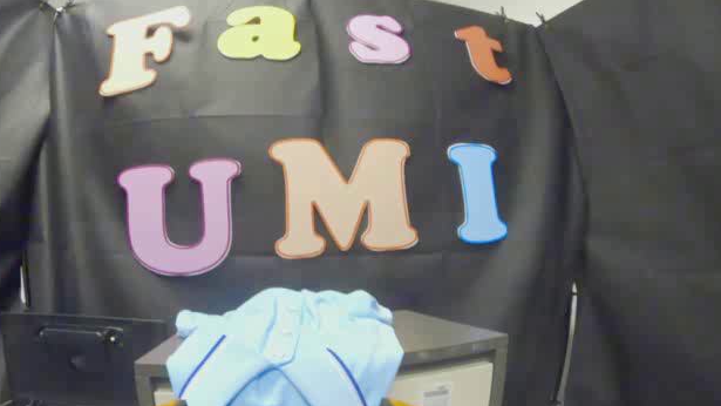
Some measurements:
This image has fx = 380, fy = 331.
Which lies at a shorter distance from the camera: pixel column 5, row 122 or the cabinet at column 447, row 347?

Closer: the cabinet at column 447, row 347

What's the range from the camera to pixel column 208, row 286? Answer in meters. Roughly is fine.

About 0.78 meters from the camera.

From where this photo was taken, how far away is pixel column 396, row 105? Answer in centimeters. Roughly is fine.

Looks like 93 centimeters.

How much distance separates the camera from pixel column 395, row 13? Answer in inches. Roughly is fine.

It's 40 inches away.

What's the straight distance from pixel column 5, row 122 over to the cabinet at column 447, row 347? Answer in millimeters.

The distance is about 1016 millimeters.

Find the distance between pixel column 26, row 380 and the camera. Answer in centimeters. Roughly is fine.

Somewhere near 41 centimeters.

